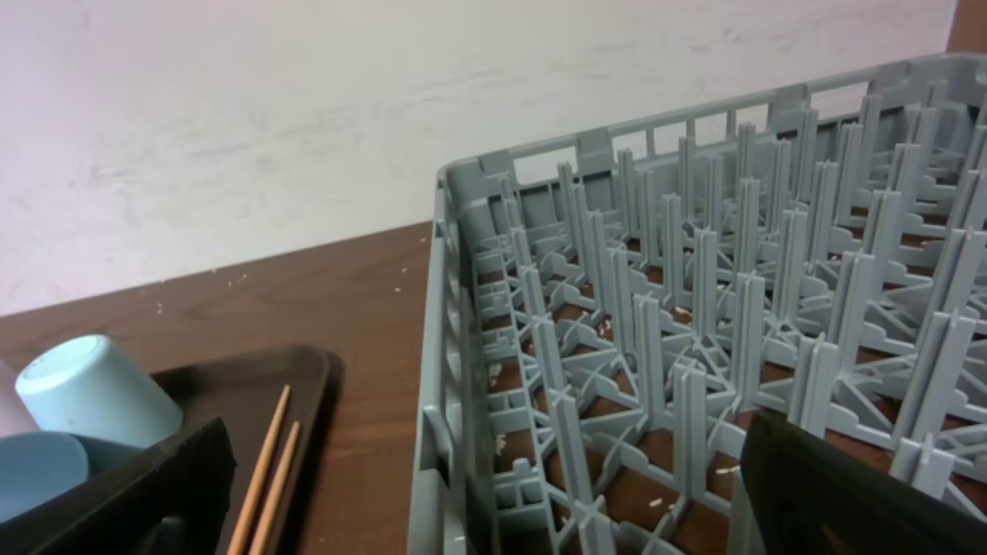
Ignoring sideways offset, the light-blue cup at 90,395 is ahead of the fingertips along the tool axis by 18.8 centimetres.
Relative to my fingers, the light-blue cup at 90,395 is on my left.
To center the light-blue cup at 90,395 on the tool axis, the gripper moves 26.2 centimetres to the left and 13.4 centimetres down.
